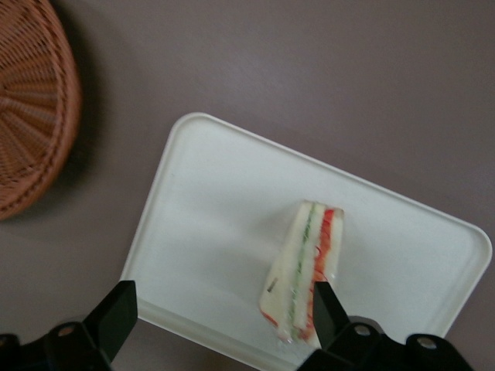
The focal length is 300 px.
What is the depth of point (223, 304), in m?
0.371
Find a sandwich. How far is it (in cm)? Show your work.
Position in the image: (303, 267)
Edges: (284, 341), (317, 202)
Apparent size = √((317 − 284)² + (341 − 202)²) = 143 px
Actual size ≈ 14.5 cm
Depth = focal length × actual size ÷ apparent size = 300 × 14.5 ÷ 143 = 30.4 cm
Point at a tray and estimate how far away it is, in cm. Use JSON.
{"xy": [216, 208], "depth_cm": 35.2}
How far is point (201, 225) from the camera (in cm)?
35.7
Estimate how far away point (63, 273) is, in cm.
38.5
